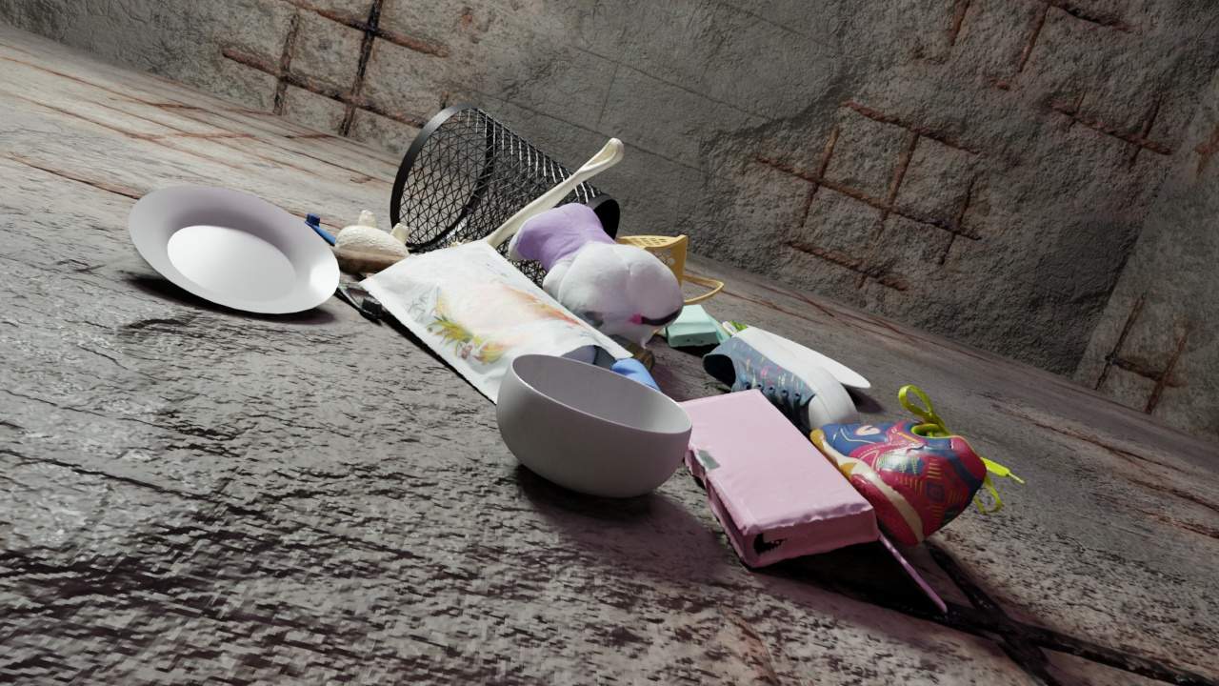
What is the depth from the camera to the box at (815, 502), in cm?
66.2
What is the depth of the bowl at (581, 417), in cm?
59.1
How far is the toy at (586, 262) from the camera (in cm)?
94.1
